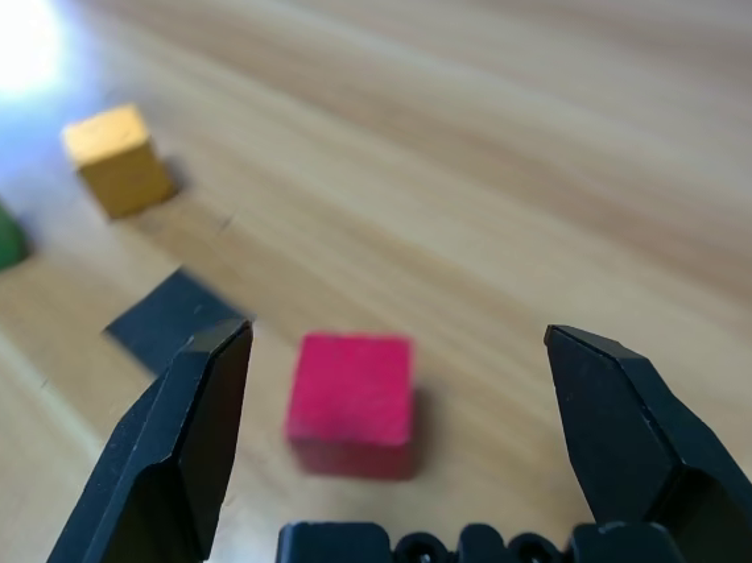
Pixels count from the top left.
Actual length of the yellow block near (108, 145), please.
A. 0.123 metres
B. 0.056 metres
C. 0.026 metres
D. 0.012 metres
B
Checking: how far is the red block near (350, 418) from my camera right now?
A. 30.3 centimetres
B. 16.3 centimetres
B
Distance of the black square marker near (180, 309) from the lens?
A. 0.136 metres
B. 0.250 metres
B
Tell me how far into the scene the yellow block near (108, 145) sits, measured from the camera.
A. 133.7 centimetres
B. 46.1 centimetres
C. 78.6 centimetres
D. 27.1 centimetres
D
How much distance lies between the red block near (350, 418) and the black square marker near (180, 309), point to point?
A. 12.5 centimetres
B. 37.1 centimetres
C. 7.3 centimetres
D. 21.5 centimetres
A
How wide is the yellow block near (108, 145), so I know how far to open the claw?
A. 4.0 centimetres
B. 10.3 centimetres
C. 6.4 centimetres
A
